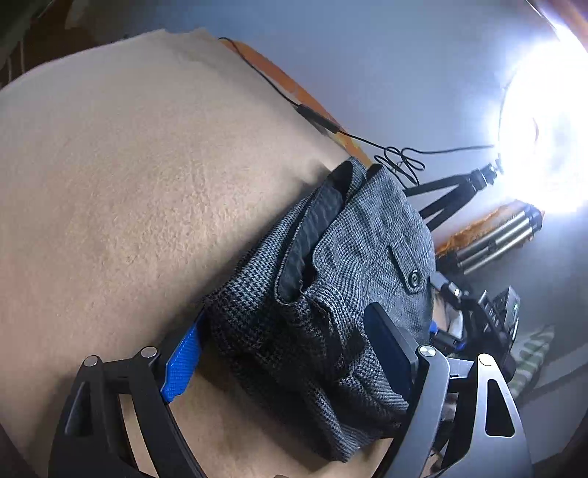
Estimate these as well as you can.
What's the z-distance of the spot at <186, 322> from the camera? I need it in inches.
3.7 in

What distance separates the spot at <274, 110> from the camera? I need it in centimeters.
24.4 cm

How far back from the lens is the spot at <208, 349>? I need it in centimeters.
10.7 cm

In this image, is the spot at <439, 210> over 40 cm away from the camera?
No

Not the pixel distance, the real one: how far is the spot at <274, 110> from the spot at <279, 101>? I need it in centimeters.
3.6 cm

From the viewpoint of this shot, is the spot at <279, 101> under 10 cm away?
No

